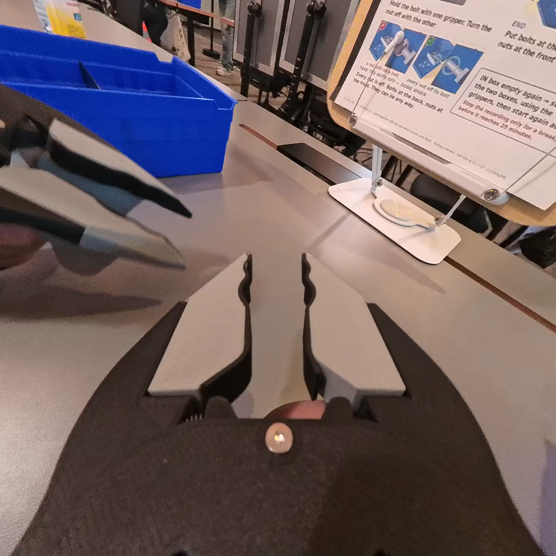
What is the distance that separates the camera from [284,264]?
280mm

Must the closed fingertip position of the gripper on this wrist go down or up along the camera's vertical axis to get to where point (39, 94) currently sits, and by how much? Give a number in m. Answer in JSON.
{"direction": "up", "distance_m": 0.149}

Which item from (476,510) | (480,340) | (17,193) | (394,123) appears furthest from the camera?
(394,123)

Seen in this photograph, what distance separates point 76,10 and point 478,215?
68.21 inches

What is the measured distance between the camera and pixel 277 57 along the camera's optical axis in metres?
0.832

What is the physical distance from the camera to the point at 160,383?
0.211 feet

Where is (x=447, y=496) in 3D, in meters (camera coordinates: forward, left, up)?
(0.042, -0.031, -0.039)

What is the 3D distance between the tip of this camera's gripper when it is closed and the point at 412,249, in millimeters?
298

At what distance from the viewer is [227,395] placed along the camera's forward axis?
71mm

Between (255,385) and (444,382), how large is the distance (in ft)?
0.476

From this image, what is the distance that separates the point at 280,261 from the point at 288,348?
11.0cm

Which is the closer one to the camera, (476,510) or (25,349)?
(476,510)

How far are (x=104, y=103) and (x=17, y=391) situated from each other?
0.265m

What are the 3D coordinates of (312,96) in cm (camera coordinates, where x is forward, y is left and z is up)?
(198.1, -29.4, 154.1)

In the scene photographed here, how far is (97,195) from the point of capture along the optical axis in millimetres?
181

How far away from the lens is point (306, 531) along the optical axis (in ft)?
0.126

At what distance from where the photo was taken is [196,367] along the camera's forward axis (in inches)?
2.70

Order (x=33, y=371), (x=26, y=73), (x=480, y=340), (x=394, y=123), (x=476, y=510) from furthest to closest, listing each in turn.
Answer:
1. (x=26, y=73)
2. (x=394, y=123)
3. (x=480, y=340)
4. (x=33, y=371)
5. (x=476, y=510)

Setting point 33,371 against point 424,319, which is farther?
point 424,319

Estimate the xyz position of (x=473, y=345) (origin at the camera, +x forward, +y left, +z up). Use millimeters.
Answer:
(265, -221, -77)

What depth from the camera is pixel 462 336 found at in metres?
0.270

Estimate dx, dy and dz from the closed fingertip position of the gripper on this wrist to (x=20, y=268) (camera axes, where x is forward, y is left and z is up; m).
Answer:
(0.048, 0.221, -0.006)

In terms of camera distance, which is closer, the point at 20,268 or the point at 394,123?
the point at 20,268

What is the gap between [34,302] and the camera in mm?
185

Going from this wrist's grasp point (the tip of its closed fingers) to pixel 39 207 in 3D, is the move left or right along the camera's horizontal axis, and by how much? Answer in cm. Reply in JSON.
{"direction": "left", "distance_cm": 11.8}

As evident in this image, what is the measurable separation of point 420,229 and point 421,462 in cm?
44.5

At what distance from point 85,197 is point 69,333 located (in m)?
0.108
